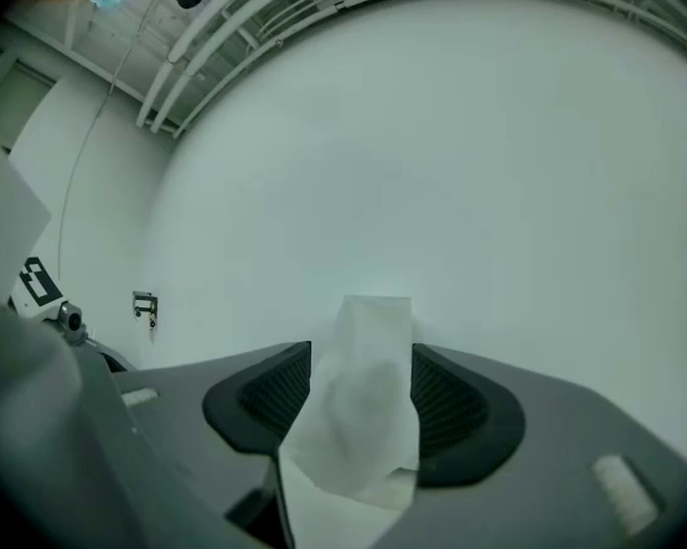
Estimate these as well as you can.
At what distance from the camera does the point at (497,156) appear in meters?
Answer: 0.15 metres
Relative to the camera, is the point at (520,244) nearer than the point at (280,335)? Return a boolean.
Answer: true
From this vantage point, how far off is the point at (492,306) in meters?
Answer: 0.15 metres
camera to the point at (336,278) distance pls
(in meters)
Answer: 0.24 metres
How far into the scene is the point at (220,244), counting from the camera in meters?
Answer: 0.39 metres
How far is the point at (473,216) to the point at (520,244) in meters?
Answer: 0.06 metres
